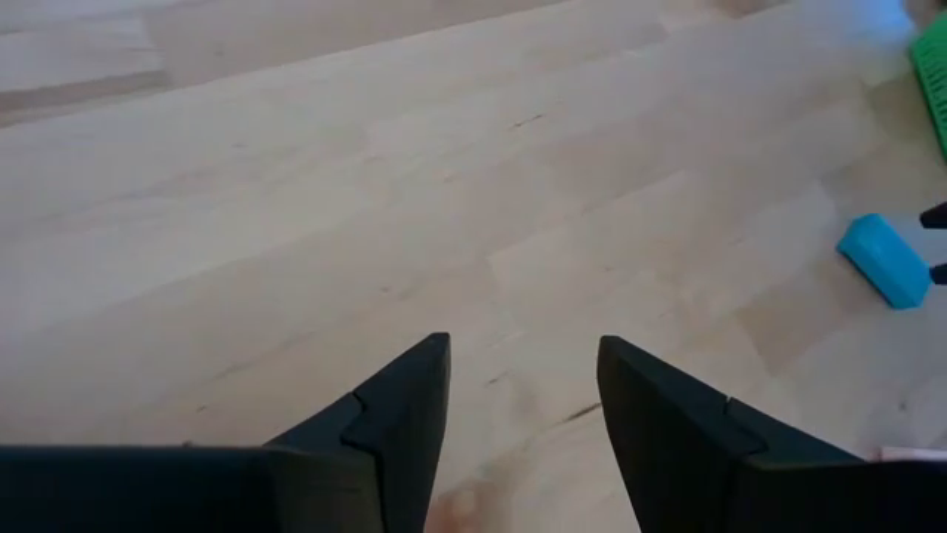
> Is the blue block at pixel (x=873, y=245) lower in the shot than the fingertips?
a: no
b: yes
a
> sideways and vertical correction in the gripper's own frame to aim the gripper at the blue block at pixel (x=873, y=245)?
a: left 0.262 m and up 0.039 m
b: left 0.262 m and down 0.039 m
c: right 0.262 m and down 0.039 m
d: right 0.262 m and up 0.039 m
c
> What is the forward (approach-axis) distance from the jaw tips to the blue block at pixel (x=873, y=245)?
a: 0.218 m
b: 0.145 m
a
